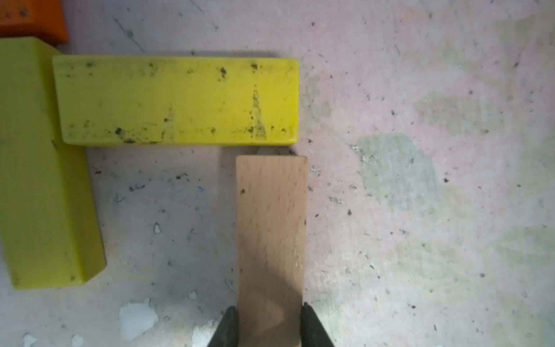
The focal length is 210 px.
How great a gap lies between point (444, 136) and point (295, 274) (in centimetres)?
9.1

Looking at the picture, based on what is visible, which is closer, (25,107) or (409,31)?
(25,107)

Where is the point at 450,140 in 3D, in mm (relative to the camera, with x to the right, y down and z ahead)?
(81, -14, 103)

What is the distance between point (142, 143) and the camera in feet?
0.262

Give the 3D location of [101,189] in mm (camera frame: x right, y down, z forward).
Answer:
(-78, 7, 89)

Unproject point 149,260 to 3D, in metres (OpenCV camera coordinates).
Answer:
(-0.060, 0.038, 0.092)

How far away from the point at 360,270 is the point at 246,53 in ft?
0.355

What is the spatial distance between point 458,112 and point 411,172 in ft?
0.107

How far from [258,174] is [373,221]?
61 millimetres

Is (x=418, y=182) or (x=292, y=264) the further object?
(x=418, y=182)

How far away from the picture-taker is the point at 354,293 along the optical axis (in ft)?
0.340

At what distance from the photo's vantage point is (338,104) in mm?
96

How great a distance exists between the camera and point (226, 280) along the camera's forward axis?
0.316ft

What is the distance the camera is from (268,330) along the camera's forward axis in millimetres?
82

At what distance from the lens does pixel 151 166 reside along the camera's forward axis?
90mm

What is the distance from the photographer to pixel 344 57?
0.095 m

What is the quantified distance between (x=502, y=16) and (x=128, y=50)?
0.529 ft

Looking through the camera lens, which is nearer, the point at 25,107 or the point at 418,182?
the point at 25,107

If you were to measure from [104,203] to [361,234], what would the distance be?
4.72 inches

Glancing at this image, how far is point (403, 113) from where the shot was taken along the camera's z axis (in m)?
0.099

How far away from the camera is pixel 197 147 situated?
0.092 metres
